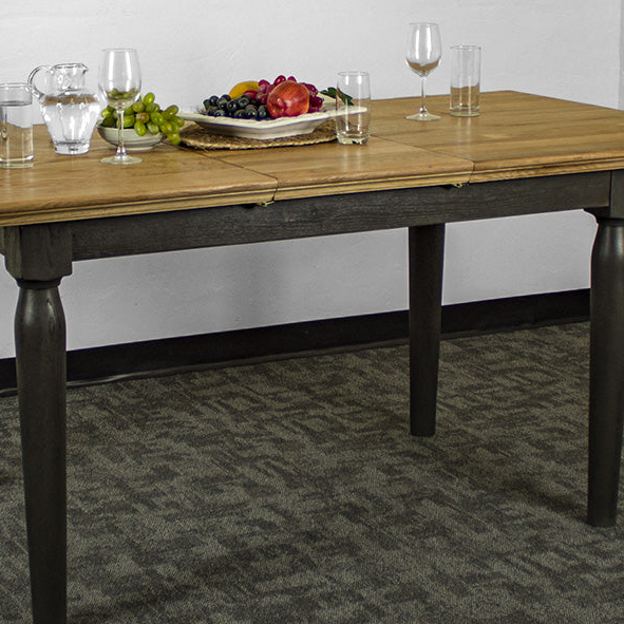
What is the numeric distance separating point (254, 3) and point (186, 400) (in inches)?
43.8

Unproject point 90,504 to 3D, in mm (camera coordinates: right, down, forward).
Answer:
(-473, 410, 2892)

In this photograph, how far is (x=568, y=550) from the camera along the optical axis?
8.77 ft

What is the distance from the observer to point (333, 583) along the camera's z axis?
254 centimetres

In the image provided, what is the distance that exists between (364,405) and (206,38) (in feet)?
3.58

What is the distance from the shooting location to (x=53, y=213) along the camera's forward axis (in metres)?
2.07

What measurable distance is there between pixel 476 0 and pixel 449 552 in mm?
1952

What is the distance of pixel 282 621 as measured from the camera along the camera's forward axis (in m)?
2.39

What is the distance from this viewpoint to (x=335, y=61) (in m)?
3.86

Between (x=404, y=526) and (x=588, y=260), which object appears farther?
(x=588, y=260)

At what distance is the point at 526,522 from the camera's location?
280 centimetres

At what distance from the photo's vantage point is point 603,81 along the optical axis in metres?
4.27

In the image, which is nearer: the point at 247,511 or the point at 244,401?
the point at 247,511

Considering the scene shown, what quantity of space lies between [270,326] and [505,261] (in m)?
0.82

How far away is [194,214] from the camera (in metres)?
2.23

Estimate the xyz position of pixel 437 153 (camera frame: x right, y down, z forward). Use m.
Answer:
(0.23, -0.29, 2.48)

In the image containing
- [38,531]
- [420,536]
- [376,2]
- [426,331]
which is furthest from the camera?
[376,2]

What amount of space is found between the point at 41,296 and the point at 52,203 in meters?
0.17

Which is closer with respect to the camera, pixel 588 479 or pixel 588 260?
pixel 588 479

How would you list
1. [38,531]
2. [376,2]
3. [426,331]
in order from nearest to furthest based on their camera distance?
1. [38,531]
2. [426,331]
3. [376,2]

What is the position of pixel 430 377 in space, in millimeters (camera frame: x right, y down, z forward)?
(282, 156, 3263)

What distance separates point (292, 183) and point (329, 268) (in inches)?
70.6

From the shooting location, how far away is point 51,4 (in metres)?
3.48
